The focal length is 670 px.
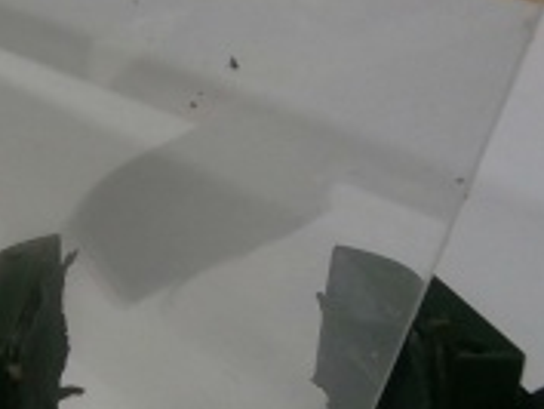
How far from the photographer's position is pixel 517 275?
0.21 meters

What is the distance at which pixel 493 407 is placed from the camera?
0.08 m

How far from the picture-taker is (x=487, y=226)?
22.6 cm

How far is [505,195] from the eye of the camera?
0.24 m

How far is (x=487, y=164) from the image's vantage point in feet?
0.81

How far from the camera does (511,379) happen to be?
0.08 m

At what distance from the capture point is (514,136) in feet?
0.84

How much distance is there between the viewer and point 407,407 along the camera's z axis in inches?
3.30

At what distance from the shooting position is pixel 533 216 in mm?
229
